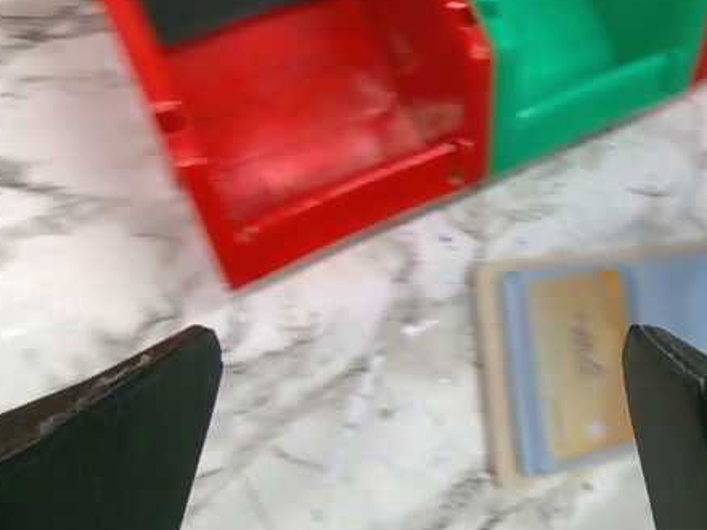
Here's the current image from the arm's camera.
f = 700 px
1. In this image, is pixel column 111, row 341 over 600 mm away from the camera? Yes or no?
no
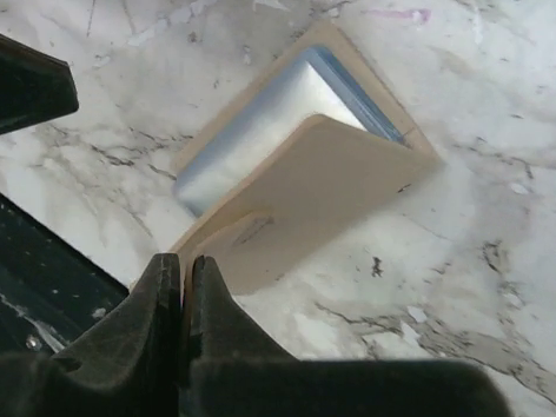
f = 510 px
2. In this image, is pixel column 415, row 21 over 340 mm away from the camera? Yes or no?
no
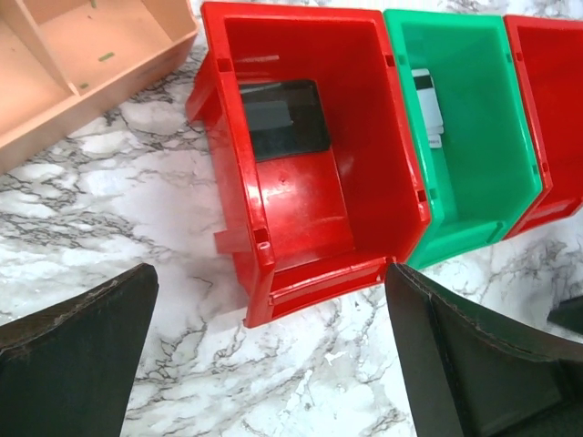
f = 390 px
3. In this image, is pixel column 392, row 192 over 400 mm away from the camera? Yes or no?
no
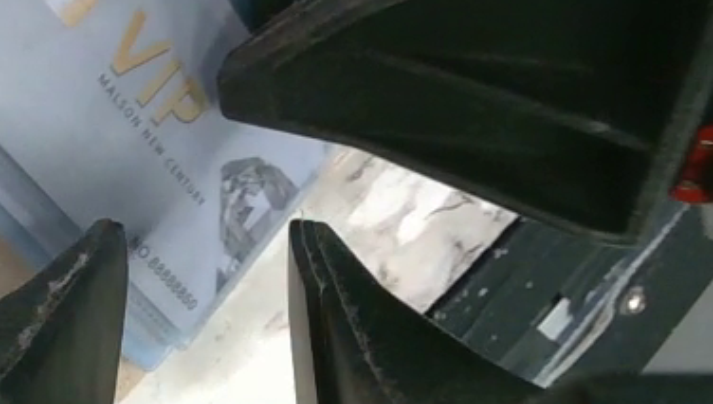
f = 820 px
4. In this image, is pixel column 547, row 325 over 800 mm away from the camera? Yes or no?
no
